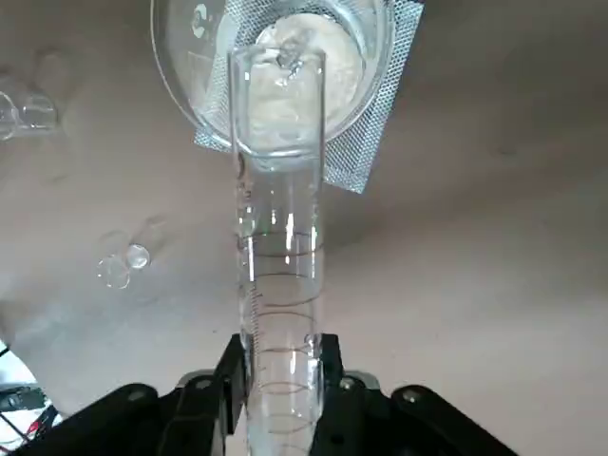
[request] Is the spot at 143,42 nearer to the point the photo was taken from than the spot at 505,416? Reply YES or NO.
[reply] YES.
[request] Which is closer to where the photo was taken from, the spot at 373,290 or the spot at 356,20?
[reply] The spot at 356,20.
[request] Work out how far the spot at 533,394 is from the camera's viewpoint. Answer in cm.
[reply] 46.0 cm.
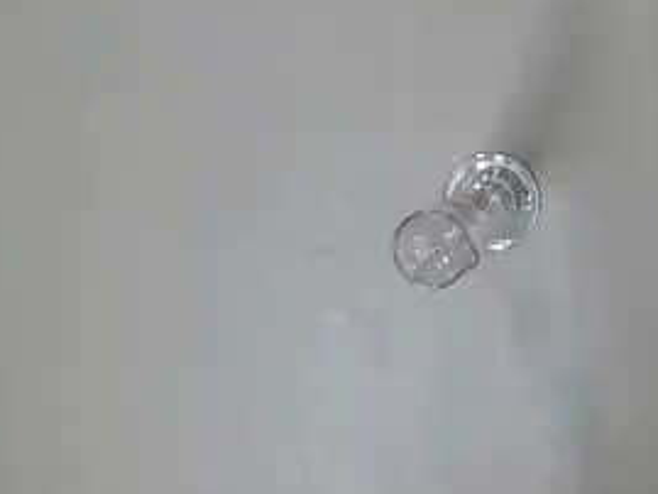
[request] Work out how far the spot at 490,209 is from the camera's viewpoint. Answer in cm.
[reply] 58.9 cm.
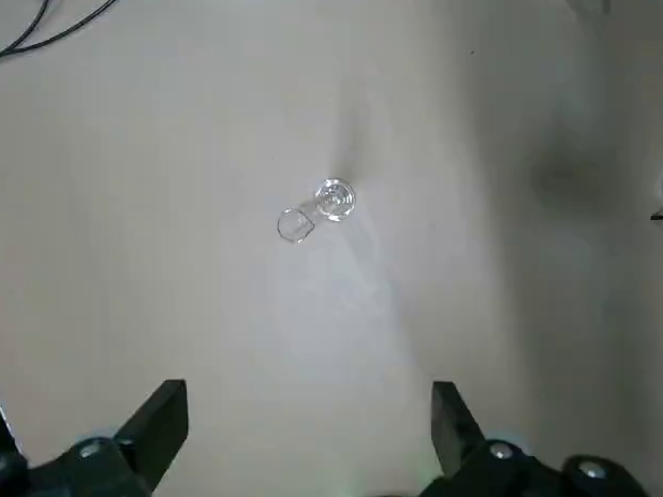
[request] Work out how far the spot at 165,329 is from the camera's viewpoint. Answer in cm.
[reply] 69.0 cm.
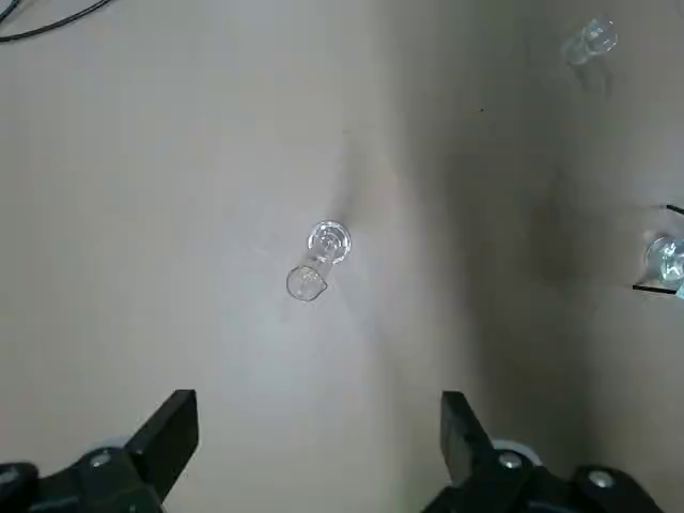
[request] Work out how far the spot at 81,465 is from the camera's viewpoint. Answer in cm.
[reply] 9.6 cm.
